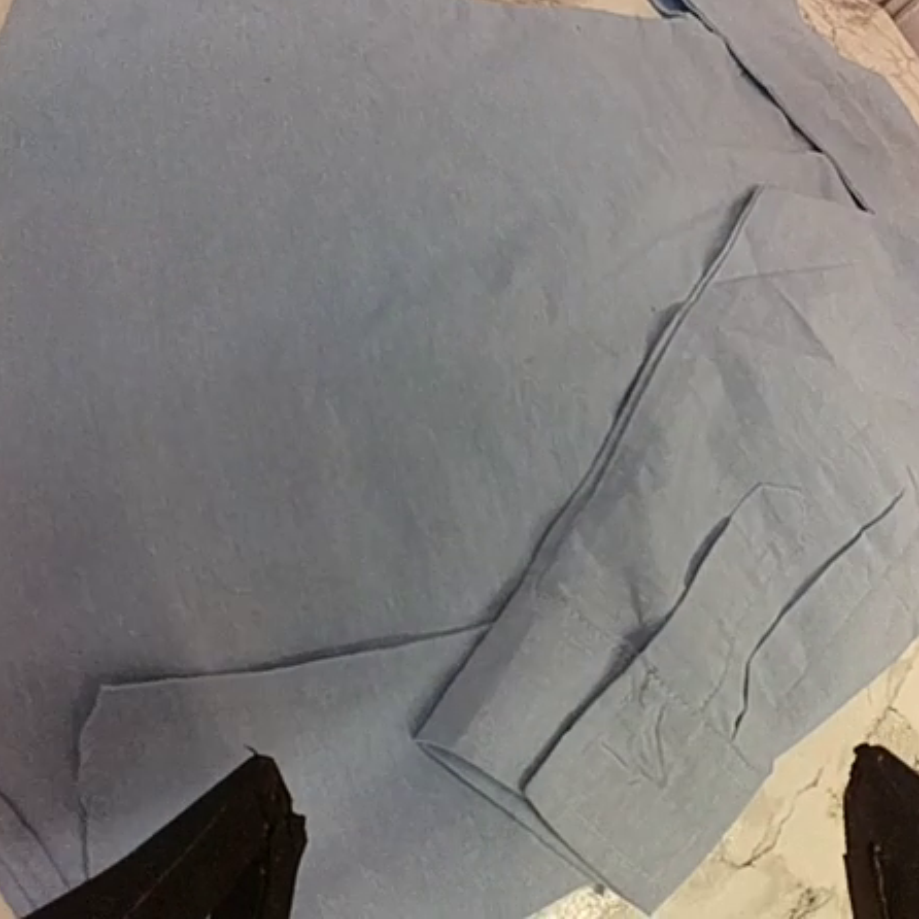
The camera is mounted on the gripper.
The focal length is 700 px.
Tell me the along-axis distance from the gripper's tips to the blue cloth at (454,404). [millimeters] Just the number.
139
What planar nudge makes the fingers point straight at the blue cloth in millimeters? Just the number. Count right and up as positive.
[-35, 7]
